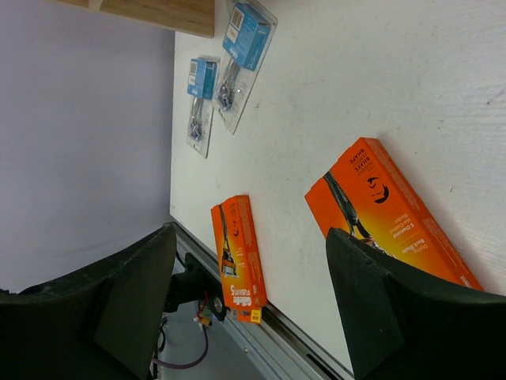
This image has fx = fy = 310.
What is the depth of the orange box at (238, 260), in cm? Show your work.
Actual span ≈ 19.7 cm
Endpoints: (228, 198), (249, 321)
Span in pixels = √((249 − 228)² + (321 − 198)²) = 125 px
Distance = focal length × actual span ÷ span in pixels = 310 × 19.7 ÷ 125 = 48.9 cm
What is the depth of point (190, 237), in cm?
76.3
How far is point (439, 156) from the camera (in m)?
0.26
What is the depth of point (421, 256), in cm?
24.6
